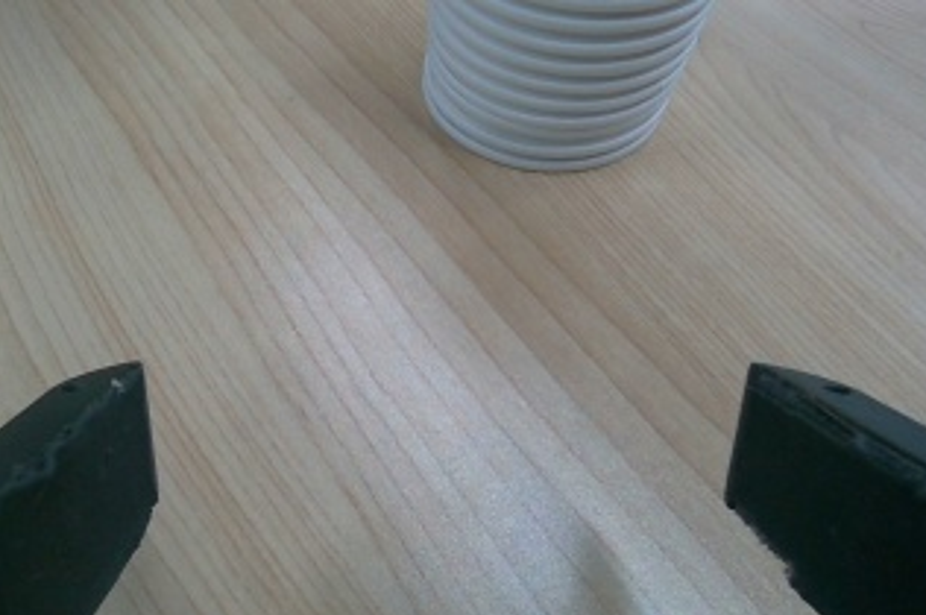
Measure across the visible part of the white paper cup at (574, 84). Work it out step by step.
True size ≈ 6.8 cm
Edges: (423, 84), (675, 84)
Size in pixels = 675 - 423 = 252 px
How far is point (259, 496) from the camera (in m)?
0.14
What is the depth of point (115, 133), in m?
0.19
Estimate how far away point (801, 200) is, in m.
0.17
